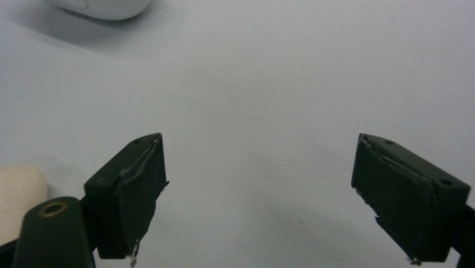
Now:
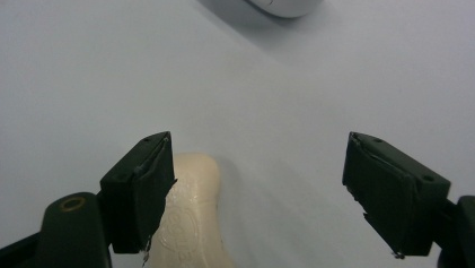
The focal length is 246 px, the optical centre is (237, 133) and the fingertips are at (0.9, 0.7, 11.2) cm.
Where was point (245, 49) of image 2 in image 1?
[83, 57]
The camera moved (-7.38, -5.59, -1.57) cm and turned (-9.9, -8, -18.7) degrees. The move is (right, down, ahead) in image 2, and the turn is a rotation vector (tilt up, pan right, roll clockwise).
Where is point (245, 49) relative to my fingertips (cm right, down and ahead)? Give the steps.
Match in image 1: (83, 57)
Lens distortion: small
Corrected for the turn = (83, 57) rotated by (9.9, 8, 18.7) degrees = (155, -27)
Disparity in x = 155 − 245 = -90 px
Pixels from centre = 155 − 237 = -82 px
Depth = (focal length × move right − pixels from centre × move ahead) ÷ disparity = (246 × (-7.38) − (-82) × (-1.57)) ÷ (-90) = (-1815.48 − 128.74) ÷ (-90) = -1944.22 ÷ (-90) = 21.6 cm
Right of the camera = (x − centre x) × depth ÷ focal length = (245 − 237) × 21.6 ÷ 246 = 0.7 cm
Down from the camera = (y − centre y) × depth ÷ focal length = (49 − 133) × 21.6 ÷ 246 = -7.4 cm
Offset = (right, down, depth) − fingertips = (0.7, -7.4, 21.6) − (0.9, 0.7, 11.2) = (-0.2, -8.1, 10.4) cm
Is that point where the fingertips would close? no
